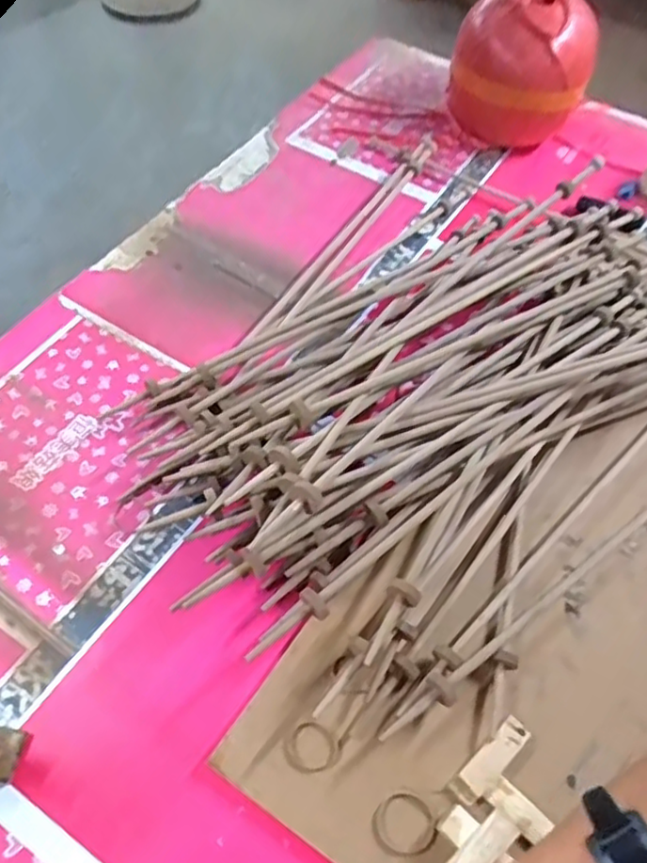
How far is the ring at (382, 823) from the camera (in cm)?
61.8
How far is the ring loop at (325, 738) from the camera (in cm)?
65.0
